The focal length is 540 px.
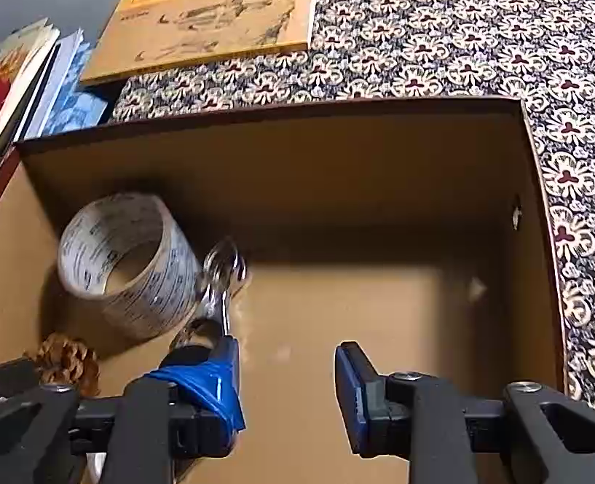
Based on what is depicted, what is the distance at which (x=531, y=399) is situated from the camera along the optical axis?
8.2 centimetres

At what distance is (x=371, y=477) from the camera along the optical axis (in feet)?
0.851

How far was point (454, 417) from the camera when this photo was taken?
81mm

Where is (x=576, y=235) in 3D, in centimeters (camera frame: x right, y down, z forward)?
(17.6, -0.3, 30.9)

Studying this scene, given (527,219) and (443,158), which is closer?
(527,219)

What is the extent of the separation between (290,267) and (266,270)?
16mm

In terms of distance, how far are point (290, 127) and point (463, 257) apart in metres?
0.130

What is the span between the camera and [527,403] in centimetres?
8.1

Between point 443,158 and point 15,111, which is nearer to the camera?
point 443,158

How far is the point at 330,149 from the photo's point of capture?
0.294 metres

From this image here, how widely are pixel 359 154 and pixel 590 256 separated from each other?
0.517 ft

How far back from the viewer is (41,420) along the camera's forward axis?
2.93 inches

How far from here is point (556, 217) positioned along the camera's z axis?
12.58 inches

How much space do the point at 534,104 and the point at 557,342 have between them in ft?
0.850

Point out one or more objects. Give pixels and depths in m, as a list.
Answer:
- yellow book (218, 13): 0.514 m
- pine cone (68, 352): 0.299 m
- brown cardboard box (290, 159): 0.304 m
- metal clip (225, 268): 0.332 m

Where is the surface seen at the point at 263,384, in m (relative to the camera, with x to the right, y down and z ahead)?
(-0.019, 0.081, 0.301)

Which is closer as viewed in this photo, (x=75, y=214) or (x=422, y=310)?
(x=422, y=310)

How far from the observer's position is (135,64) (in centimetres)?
50.0
